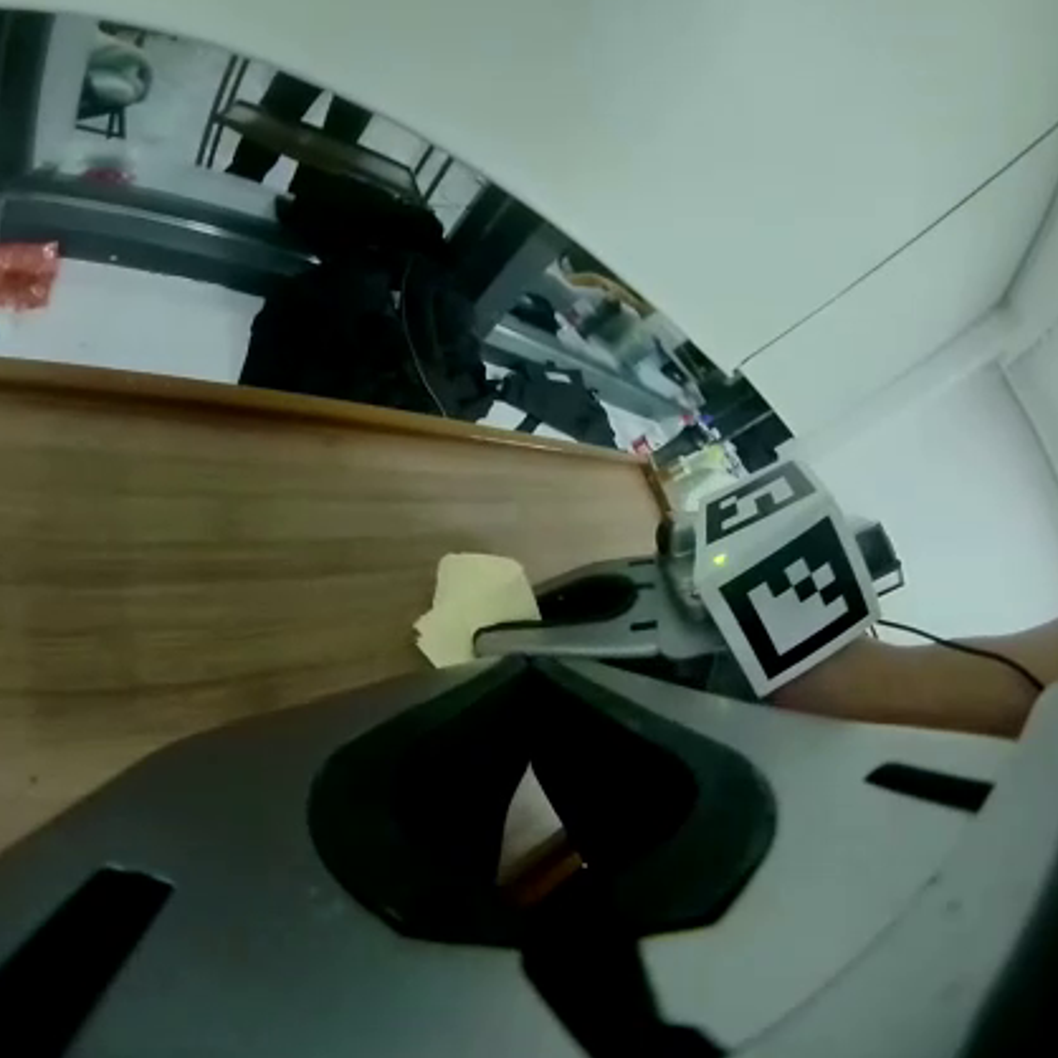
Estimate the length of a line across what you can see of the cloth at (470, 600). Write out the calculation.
Real size ≈ 7.0 cm
Edges: (416, 637), (523, 565)
Apparent size = √((523 − 416)² + (637 − 565)²) = 129 px
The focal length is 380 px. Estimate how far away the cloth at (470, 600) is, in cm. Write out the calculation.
Distance = focal length × real size / apparent size = 380 × 7.0 / 129 = 20.6 cm
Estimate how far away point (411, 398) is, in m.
0.597
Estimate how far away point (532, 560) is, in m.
0.272
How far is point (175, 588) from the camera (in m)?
0.125
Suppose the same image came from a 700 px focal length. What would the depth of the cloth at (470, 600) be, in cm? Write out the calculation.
Distance = focal length × real size / apparent size = 700 × 7.0 / 129 = 38.0 cm
